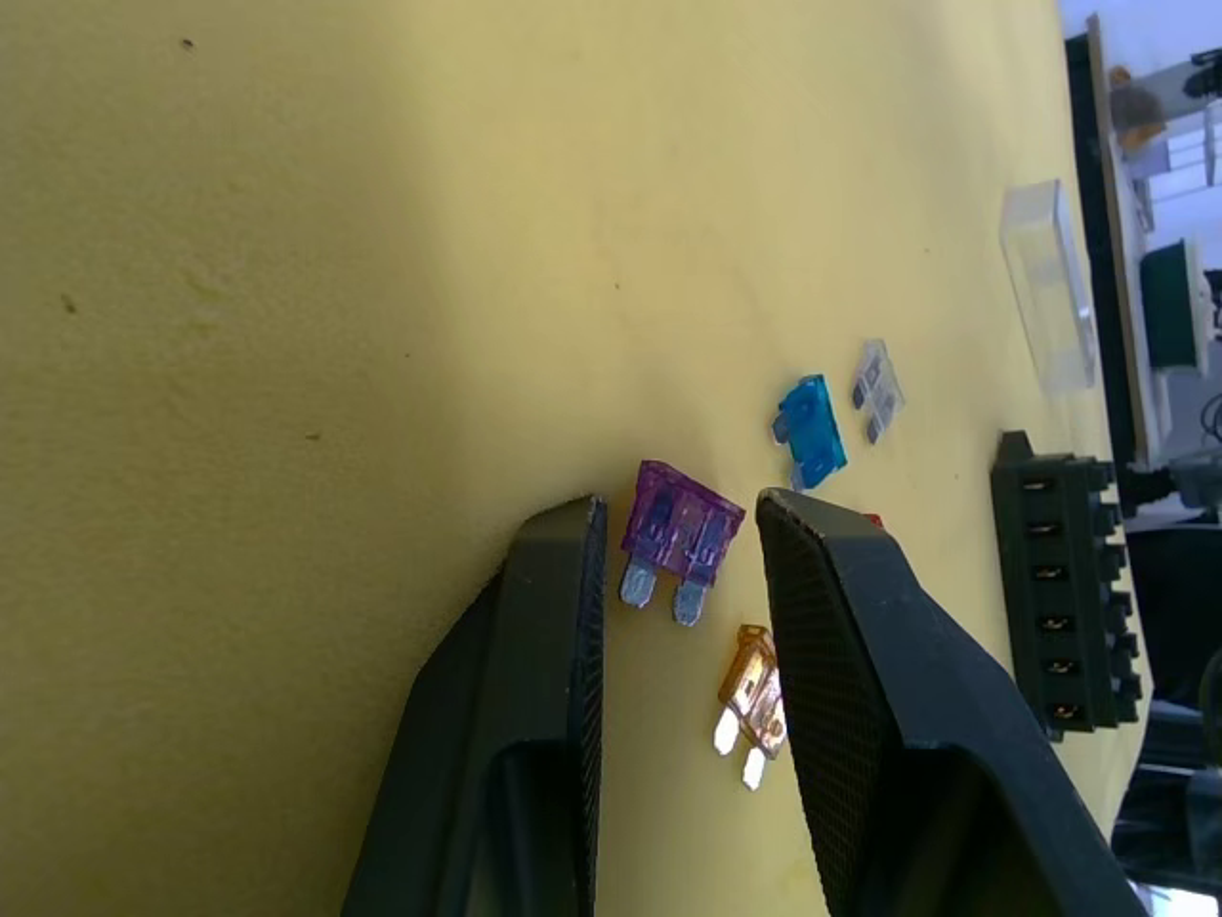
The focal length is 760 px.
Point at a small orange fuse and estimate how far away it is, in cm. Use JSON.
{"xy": [749, 692], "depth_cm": 11.6}
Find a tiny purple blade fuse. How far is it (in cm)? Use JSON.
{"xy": [680, 533], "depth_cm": 10.1}
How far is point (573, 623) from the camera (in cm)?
7.1
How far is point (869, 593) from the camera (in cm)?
6.9
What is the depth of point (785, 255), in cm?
14.5
